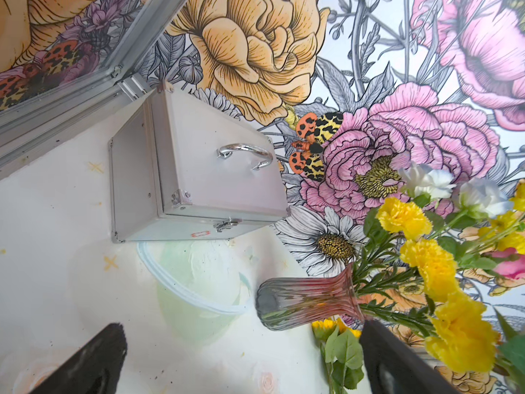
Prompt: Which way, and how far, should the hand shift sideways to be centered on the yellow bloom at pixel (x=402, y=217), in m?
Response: right by 0.213m

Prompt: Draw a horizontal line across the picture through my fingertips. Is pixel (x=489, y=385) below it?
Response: yes

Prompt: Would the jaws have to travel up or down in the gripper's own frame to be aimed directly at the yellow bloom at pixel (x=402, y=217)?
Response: down

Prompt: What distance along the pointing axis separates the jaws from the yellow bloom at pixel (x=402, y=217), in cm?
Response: roughly 22.4cm

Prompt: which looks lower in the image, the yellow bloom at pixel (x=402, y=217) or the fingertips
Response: the fingertips

